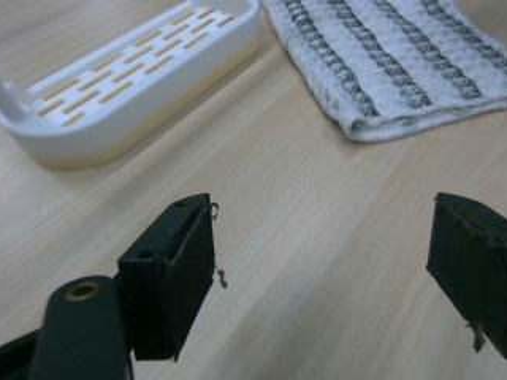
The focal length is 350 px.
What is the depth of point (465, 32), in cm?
25.1
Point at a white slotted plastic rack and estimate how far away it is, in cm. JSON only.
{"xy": [78, 110], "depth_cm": 17.7}
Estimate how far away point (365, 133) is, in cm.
18.8
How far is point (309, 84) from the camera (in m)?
0.212
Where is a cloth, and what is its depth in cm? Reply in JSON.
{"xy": [404, 70], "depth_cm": 22.1}
